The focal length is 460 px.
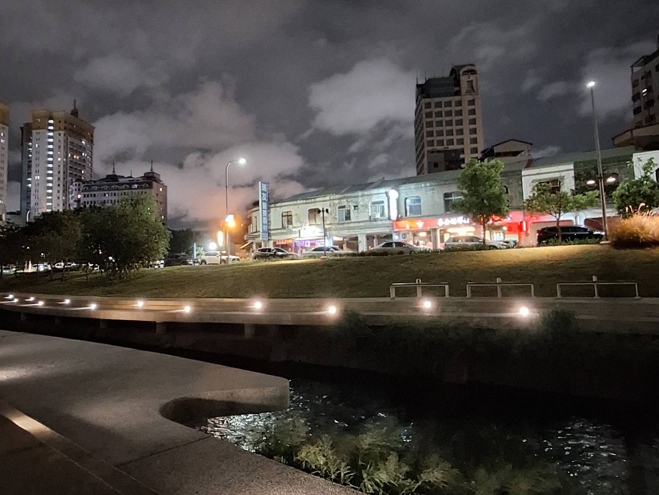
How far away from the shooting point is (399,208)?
46.3 meters

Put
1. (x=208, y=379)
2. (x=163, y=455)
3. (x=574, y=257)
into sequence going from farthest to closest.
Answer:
(x=574, y=257), (x=208, y=379), (x=163, y=455)

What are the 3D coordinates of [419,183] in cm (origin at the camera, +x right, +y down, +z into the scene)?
(872, -630, 4600)

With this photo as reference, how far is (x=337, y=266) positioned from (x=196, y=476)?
24.4 meters

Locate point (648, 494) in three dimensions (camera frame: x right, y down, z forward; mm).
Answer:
(4659, 3614, 7135)

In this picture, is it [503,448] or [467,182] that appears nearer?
[503,448]

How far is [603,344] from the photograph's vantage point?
11.3 metres

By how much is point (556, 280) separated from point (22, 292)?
38.8 metres

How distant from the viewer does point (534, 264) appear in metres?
24.0

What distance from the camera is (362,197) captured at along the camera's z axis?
48.1 metres

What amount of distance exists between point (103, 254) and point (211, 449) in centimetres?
3262

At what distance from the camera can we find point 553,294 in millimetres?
20235

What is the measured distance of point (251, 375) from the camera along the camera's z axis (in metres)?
8.32

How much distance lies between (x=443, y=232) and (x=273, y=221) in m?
20.1

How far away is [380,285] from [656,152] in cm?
2695

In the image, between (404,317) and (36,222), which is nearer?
(404,317)

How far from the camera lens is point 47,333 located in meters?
21.1

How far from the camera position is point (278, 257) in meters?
40.9

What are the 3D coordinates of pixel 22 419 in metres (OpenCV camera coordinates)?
(-3.73, 2.08, 5.36)

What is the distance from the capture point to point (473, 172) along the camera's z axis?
3550cm

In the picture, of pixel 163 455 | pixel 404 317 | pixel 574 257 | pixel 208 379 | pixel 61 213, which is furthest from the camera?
pixel 61 213

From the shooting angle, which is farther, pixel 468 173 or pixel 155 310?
pixel 468 173

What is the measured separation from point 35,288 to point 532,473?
143 ft
